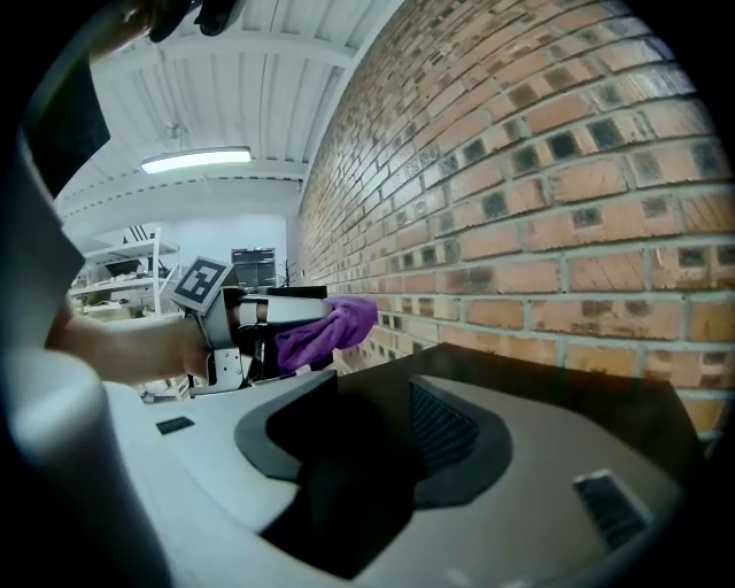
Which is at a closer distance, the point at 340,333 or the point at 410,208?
the point at 340,333

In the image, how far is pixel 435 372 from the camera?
0.230m

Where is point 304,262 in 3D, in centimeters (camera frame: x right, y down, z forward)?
(-82.7, -34.7, 214.5)

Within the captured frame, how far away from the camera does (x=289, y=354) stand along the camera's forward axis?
6.88 inches

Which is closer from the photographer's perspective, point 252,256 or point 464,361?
point 464,361

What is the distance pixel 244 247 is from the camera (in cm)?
319.7

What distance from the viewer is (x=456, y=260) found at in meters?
0.329

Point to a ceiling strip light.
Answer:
(195,160)

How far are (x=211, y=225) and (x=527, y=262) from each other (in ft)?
14.819

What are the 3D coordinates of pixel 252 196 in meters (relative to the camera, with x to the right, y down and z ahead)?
(-1.765, -1.396, 2.141)

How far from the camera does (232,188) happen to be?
1.983 metres

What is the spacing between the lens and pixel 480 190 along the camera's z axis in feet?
0.851

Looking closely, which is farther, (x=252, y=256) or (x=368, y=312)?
(x=252, y=256)

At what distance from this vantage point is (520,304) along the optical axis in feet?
0.734

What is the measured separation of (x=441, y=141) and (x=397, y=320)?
49.1 cm

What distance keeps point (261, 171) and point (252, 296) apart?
8.769ft

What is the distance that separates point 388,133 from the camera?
0.462 meters

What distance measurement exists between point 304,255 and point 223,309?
83.21 inches
